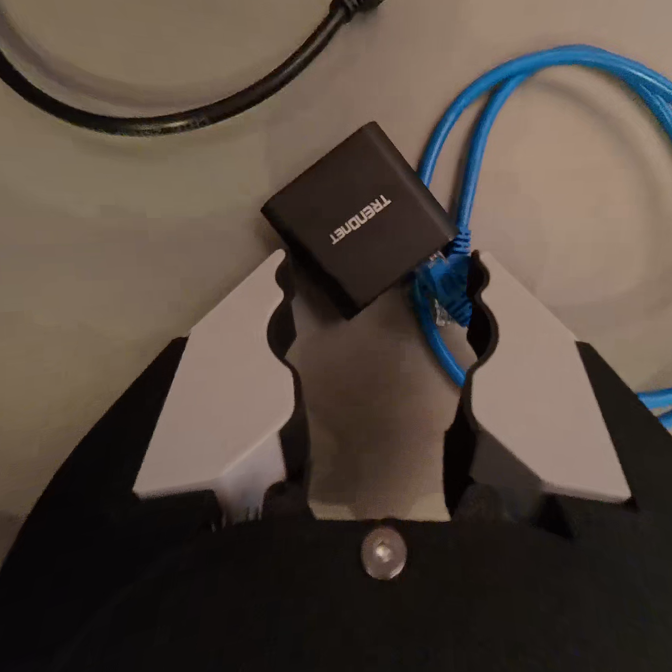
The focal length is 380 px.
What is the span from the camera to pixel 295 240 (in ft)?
0.44

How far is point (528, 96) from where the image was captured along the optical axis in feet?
0.48

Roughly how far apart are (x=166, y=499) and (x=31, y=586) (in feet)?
0.05

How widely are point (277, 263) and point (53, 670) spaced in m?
0.09

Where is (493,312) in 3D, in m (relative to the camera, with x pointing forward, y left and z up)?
(0.095, -0.042, 0.007)

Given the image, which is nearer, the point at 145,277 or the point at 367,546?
the point at 367,546

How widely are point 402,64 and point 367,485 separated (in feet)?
0.57

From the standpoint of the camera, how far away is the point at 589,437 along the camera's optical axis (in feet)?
0.22

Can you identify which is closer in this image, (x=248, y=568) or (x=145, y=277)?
(x=248, y=568)

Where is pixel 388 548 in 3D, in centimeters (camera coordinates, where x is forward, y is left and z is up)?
(5.5, -0.8, -2.8)

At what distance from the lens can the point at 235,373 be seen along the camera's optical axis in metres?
0.09

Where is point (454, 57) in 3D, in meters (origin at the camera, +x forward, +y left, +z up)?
(0.143, -0.050, 0.118)

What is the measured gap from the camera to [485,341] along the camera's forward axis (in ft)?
0.32

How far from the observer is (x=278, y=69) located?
5.23 inches

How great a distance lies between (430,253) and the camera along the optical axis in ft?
0.43

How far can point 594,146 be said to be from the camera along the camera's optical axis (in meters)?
0.15

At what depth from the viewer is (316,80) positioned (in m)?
0.14

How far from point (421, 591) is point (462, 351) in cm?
12.1

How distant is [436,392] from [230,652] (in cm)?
12.6

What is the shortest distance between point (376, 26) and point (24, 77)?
0.436ft
